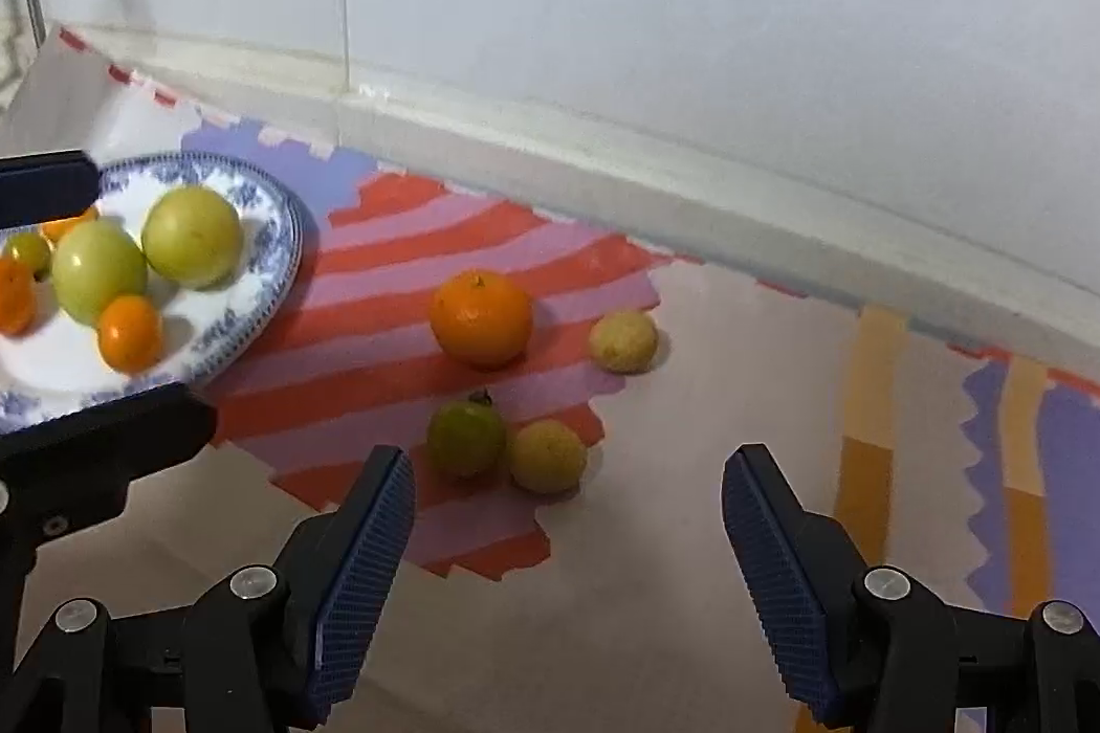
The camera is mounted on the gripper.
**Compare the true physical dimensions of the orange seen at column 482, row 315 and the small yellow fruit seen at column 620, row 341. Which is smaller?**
small yellow fruit

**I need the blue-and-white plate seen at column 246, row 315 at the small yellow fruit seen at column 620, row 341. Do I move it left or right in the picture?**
right

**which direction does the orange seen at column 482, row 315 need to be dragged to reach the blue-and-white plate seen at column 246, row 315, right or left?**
left

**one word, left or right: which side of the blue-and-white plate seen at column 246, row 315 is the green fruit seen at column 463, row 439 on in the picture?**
right

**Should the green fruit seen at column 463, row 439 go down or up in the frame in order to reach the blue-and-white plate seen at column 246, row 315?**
up

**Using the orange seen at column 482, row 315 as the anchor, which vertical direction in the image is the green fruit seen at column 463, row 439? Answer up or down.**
down

